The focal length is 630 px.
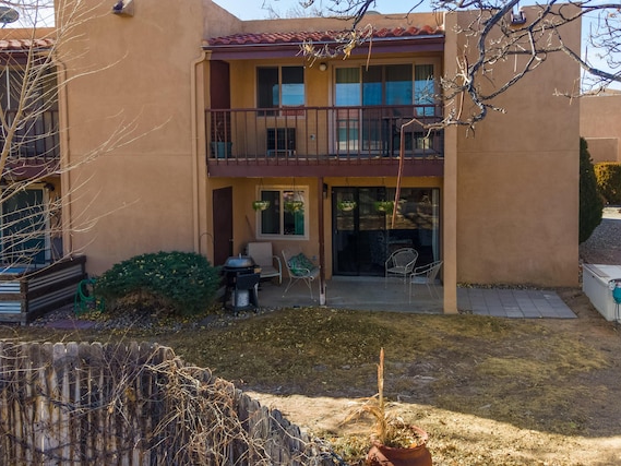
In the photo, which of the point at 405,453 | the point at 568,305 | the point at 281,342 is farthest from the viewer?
the point at 568,305

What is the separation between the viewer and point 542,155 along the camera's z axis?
44.6 ft

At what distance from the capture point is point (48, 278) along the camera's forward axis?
462 inches

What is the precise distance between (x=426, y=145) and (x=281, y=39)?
3648mm

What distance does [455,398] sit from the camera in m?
7.49

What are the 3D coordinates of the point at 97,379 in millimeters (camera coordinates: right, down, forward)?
(-1681, 1155, 4997)

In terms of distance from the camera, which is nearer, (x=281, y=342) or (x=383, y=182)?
(x=281, y=342)

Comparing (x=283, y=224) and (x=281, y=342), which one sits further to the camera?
(x=283, y=224)

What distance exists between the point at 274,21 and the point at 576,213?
803cm

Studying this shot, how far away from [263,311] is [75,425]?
688cm

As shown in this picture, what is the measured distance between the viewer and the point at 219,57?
40.1 ft

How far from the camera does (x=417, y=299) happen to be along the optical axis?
1257 cm

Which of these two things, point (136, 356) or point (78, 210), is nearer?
point (136, 356)

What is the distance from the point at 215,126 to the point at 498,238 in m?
6.64

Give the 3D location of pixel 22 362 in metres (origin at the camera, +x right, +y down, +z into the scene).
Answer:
(-2.29, 1.03, 5.03)

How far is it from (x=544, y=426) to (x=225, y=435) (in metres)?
3.74

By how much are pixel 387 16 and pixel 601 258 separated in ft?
26.0

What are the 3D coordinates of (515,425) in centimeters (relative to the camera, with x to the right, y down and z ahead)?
(218, 204, 669)

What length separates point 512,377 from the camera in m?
8.25

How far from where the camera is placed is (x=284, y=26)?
1449cm

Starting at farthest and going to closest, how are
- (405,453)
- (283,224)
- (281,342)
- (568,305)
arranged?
(283,224), (568,305), (281,342), (405,453)

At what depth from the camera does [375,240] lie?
14.5m

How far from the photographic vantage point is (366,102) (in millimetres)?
13802
